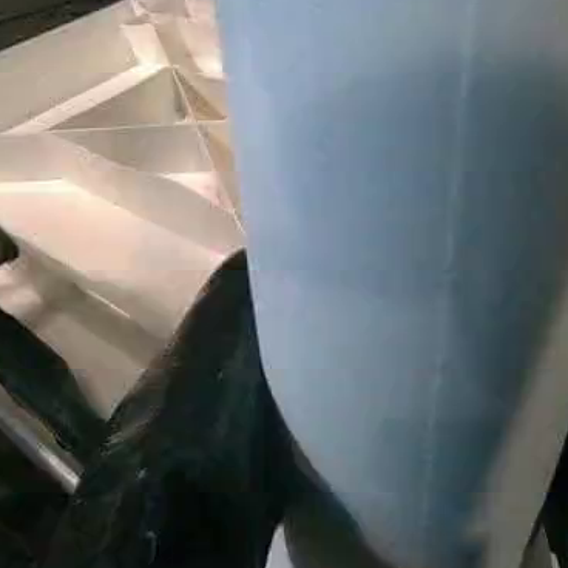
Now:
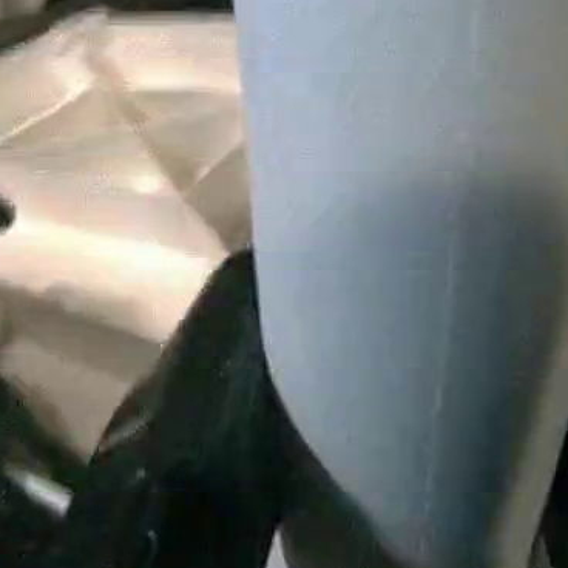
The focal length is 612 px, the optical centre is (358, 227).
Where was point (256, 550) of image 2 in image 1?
on the gripper
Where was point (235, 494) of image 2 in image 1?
on the gripper
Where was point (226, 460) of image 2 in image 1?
on the gripper
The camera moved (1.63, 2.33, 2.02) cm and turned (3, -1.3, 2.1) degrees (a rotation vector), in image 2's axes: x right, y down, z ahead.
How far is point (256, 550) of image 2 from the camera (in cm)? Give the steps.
Match in image 1: it moves with the camera, so can't triangulate
Depth ~ 6.8 cm
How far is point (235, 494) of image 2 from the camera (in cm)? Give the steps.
Match in image 1: it moves with the camera, so can't triangulate
Depth ~ 6.1 cm
